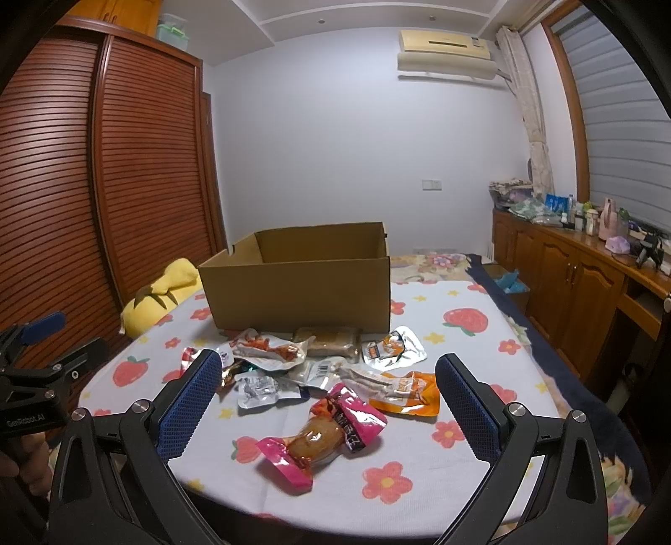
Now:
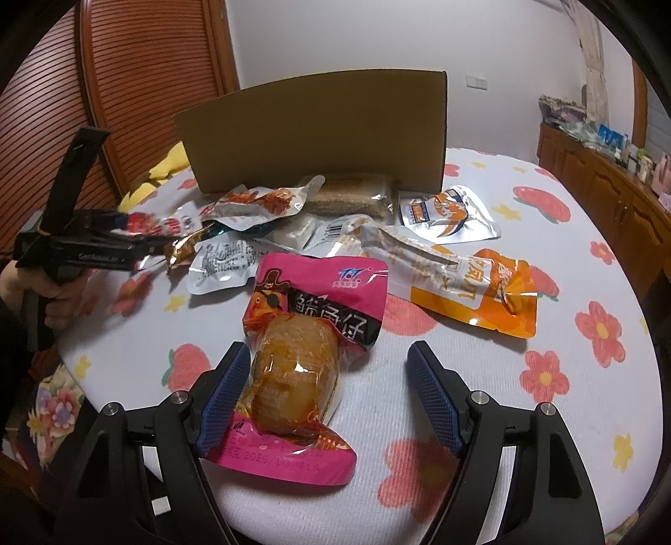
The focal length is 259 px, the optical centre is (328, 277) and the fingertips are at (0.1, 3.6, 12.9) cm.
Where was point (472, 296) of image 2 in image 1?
[401, 399]
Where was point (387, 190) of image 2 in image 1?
[353, 340]
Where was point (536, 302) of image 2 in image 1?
[439, 396]
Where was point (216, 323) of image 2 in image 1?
[258, 425]
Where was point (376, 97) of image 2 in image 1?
[344, 279]
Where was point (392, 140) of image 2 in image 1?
[355, 305]
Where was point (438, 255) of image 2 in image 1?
[383, 380]
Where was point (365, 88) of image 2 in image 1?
[337, 273]
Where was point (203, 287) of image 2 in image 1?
[248, 404]
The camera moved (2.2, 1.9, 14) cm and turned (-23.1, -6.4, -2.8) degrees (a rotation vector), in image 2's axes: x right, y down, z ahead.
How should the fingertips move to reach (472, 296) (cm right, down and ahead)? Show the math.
Match in image 1: (401, 399)
Lens distortion: too large to triangulate
Estimated depth ≈ 12.6 cm
Right of the camera ≈ 7.9 cm
Down from the camera ≈ 1.0 cm
Offset = (right, down, depth) - fingertips = (7.9, 1.0, 12.6) - (0.1, 3.6, 12.9) = (7.8, -2.6, -0.3) cm
Would the fingertips close on that exact spot? no
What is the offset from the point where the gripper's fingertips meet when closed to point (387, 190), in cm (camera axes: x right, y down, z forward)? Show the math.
Match in image 1: (353, 340)
Lens distortion: too large to triangulate
Estimated depth ≈ 20.2 cm
Right of the camera ≈ 4.9 cm
Down from the camera ≈ -7.2 cm
Offset = (right, down, depth) - fingertips = (4.9, -7.2, 20.2) - (0.1, 3.6, 12.9) = (4.8, -10.8, 7.3) cm
Would the fingertips close on that exact spot? no
